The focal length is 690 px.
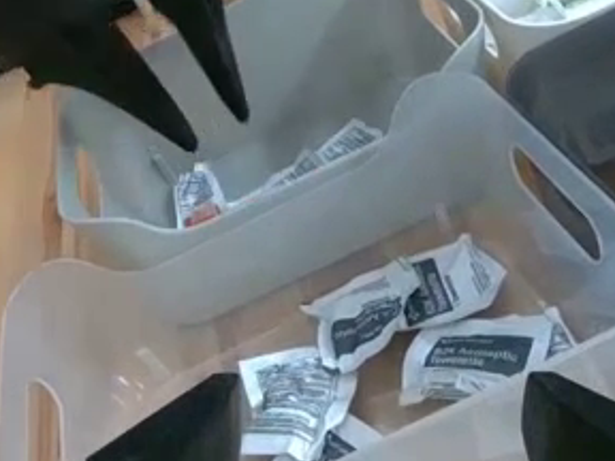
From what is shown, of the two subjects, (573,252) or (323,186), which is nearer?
(573,252)

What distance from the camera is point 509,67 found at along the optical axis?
272mm

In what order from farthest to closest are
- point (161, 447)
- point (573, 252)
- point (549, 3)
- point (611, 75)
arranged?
point (549, 3) > point (611, 75) > point (573, 252) > point (161, 447)

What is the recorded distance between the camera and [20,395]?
23.7 centimetres

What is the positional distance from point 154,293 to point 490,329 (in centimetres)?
13.8

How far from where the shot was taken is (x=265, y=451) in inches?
9.28

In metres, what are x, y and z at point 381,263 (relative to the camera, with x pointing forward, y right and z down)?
(0.304, 0.033, 0.015)

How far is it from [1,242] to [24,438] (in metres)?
0.26

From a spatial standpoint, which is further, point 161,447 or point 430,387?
point 430,387

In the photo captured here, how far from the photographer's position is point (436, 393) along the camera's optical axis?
0.23 metres

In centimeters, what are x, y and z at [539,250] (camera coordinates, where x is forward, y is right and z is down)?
(24.9, 8.4, 0.8)

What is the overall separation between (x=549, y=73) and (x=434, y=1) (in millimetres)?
116

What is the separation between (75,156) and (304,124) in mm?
135

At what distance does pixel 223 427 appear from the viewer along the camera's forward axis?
90mm

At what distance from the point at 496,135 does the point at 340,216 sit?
79 millimetres

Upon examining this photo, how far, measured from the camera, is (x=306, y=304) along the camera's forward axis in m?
0.30

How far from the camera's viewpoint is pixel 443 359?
0.775ft

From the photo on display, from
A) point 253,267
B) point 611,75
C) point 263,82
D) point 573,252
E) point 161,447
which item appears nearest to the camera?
point 161,447

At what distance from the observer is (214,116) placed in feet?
1.34

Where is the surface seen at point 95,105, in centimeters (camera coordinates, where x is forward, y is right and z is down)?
(37.9, -11.3, -6.6)

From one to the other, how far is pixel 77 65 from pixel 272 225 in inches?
4.18

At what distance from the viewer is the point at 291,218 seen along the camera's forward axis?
0.29m
